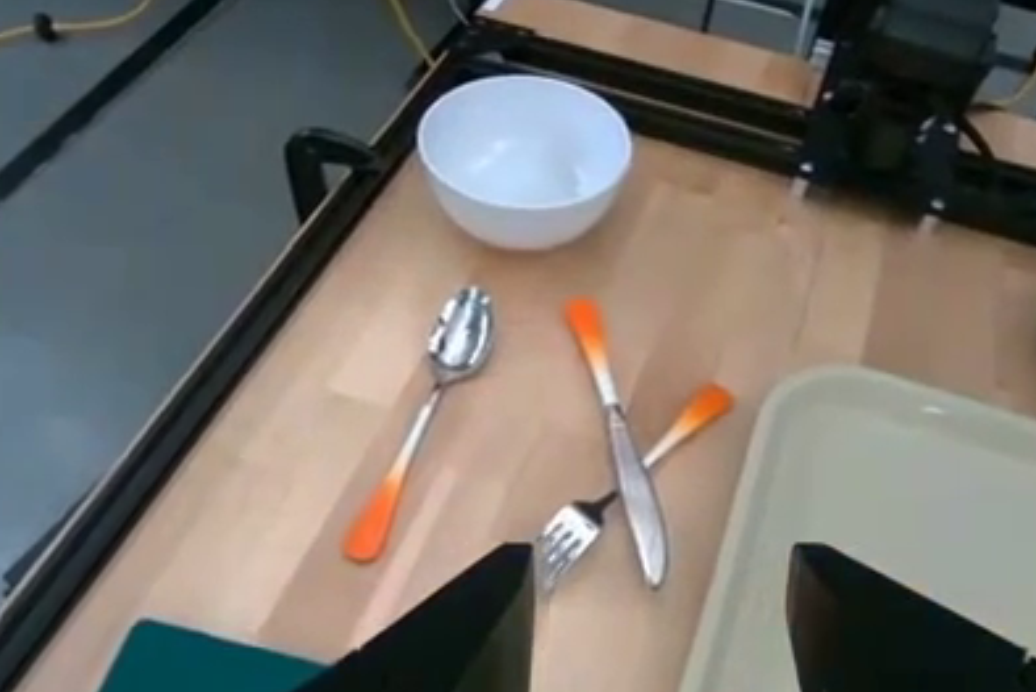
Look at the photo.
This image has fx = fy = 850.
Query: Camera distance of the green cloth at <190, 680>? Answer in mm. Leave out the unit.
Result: 435
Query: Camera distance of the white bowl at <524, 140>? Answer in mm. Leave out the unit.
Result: 635
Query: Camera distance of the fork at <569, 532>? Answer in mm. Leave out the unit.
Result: 488
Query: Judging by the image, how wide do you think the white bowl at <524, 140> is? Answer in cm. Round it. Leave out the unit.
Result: 15
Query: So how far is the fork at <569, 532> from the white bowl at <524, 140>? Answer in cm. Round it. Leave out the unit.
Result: 31
